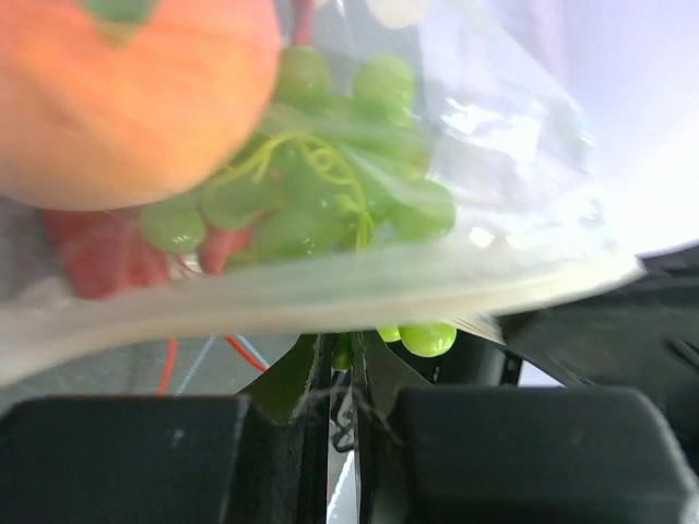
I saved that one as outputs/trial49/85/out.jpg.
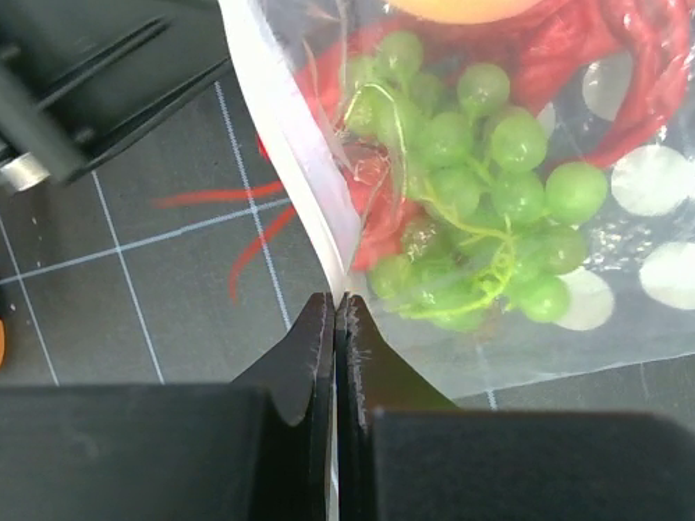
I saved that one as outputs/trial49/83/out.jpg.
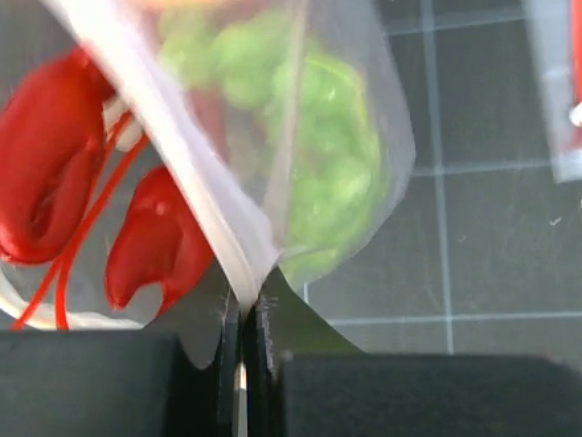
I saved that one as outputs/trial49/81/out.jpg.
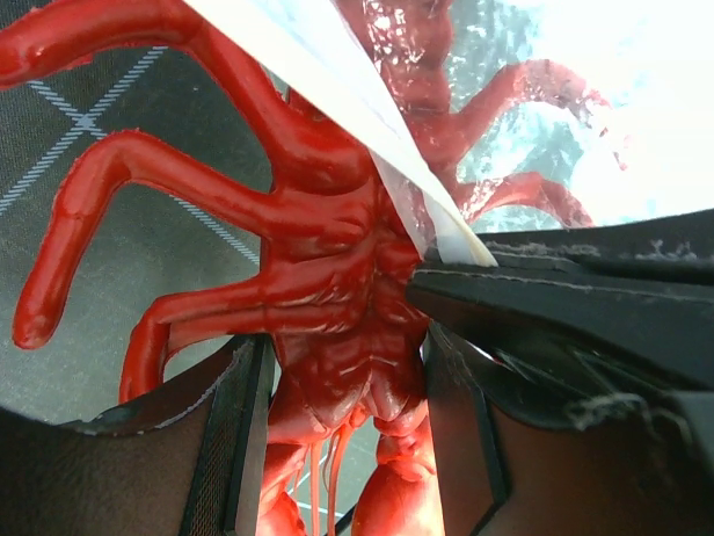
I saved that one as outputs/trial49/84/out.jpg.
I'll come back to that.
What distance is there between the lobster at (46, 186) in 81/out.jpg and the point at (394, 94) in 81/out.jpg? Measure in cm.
29.1
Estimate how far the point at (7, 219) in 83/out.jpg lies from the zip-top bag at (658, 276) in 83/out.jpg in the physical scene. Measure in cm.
40.8
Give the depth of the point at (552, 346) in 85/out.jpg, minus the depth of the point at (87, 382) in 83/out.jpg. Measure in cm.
-29.7
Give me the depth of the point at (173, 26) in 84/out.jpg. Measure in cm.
8.8
